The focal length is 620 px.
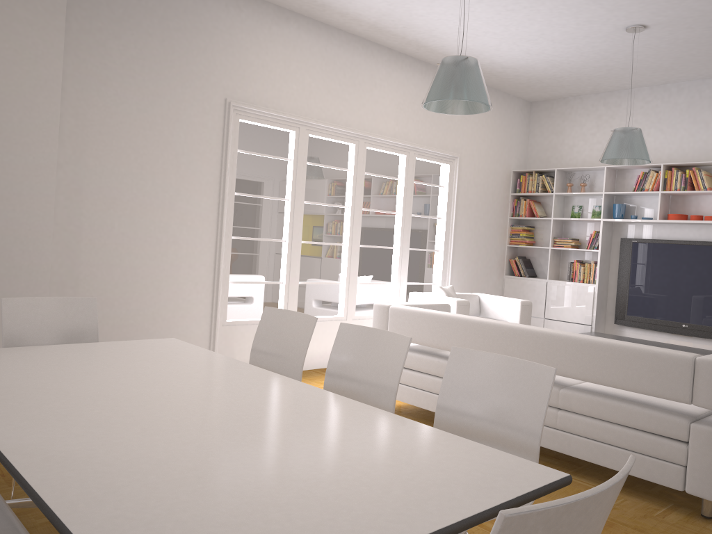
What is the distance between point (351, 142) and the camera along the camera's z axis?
6.52 m

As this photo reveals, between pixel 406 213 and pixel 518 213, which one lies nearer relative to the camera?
pixel 406 213

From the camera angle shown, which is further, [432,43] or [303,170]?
[432,43]

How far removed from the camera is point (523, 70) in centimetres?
730

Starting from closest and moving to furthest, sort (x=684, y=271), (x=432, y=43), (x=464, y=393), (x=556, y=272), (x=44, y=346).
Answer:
1. (x=464, y=393)
2. (x=44, y=346)
3. (x=432, y=43)
4. (x=684, y=271)
5. (x=556, y=272)

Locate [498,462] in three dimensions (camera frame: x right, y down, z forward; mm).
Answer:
(411, 603, 1782)

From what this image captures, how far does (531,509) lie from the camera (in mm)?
962

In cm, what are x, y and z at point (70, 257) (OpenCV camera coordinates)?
(-215, 3, 465)

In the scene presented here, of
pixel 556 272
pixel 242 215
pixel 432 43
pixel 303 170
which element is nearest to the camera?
pixel 242 215

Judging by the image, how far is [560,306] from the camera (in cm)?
795

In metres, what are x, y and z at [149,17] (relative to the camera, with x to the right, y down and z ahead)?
(-1.66, -1.90, 4.96)

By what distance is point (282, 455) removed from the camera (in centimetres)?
172

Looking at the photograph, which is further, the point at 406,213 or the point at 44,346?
the point at 406,213

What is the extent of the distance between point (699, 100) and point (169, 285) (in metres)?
6.26

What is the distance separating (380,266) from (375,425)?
4.94 metres

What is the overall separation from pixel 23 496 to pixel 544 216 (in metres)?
7.04

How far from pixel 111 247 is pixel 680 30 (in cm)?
541

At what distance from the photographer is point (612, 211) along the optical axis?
778 centimetres

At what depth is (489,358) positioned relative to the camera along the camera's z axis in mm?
2458

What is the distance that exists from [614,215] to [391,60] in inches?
131

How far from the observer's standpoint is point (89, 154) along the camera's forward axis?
15.4 feet

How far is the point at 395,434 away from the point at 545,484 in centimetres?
51

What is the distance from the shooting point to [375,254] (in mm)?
6926
